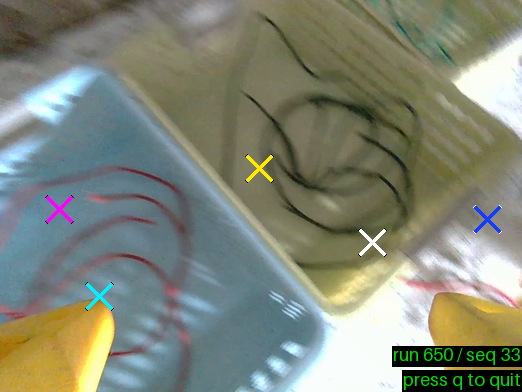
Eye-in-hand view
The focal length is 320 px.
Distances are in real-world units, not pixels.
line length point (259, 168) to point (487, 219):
23 cm.
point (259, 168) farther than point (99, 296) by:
5 cm.
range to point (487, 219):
30 cm.
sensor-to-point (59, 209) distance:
30 cm.
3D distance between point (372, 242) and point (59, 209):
30 cm.
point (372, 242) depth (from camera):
29 cm.
